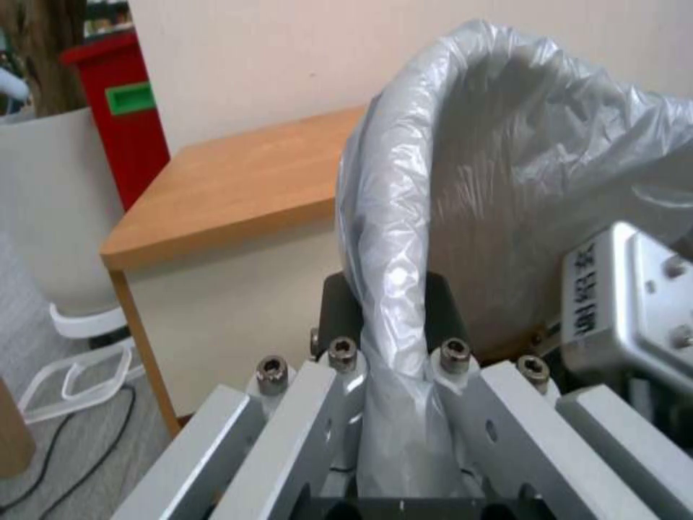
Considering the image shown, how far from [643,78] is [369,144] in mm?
941

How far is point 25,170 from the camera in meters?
0.769

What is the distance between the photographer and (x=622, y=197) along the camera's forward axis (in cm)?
14.6

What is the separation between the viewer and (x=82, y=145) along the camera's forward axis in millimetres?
803

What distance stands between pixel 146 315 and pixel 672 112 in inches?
15.19

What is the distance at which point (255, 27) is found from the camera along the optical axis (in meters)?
0.591

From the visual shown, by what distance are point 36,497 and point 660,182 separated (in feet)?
3.188

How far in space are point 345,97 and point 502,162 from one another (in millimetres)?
547

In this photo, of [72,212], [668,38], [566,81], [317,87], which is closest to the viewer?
[566,81]

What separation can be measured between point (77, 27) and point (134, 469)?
2.598 ft

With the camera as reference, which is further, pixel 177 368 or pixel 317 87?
pixel 317 87

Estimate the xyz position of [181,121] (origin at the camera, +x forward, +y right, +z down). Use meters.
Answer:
(0.619, -0.291, -0.183)

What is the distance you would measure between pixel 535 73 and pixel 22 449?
1.004 m

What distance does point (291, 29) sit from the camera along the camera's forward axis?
1.971 ft

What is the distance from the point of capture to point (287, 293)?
1.176 ft

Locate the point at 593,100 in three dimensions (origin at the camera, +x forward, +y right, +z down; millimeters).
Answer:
(123, 87, -42)

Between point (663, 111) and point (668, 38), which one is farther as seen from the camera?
point (668, 38)

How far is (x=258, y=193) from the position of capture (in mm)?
357

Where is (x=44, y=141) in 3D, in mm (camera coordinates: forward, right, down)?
(764, -662, -194)

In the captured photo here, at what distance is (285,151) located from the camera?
465mm

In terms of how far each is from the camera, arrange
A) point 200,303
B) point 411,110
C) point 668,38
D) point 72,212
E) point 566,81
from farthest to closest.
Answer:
point 72,212, point 668,38, point 200,303, point 566,81, point 411,110

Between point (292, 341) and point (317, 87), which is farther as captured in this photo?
point (317, 87)

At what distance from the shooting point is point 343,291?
118mm
